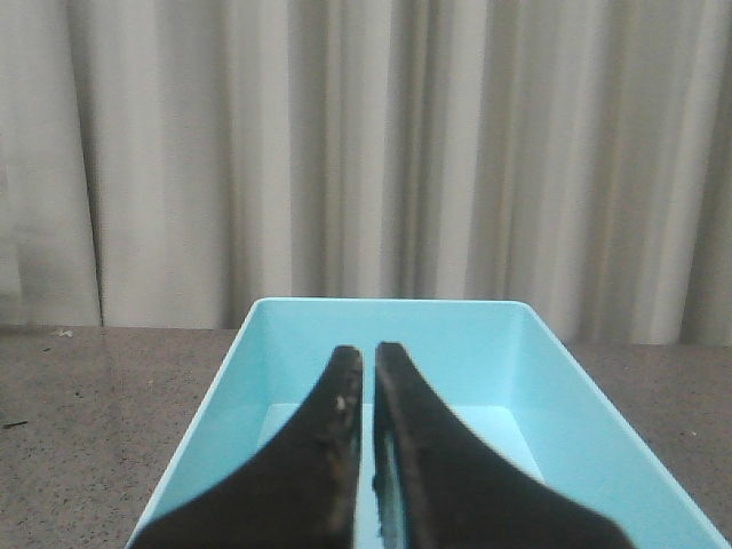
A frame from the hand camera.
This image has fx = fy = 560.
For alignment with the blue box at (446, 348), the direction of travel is right.
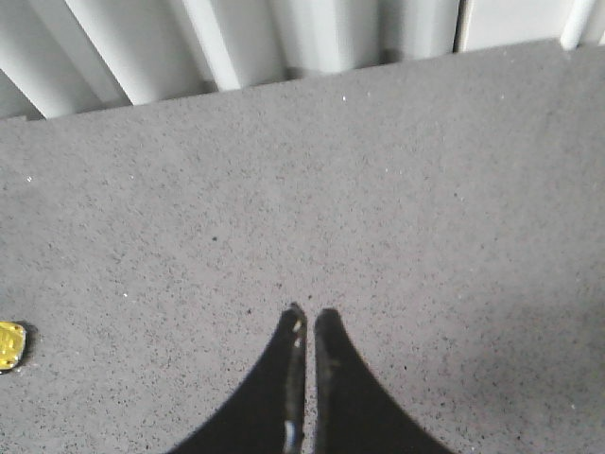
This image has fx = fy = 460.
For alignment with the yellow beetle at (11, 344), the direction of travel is left.
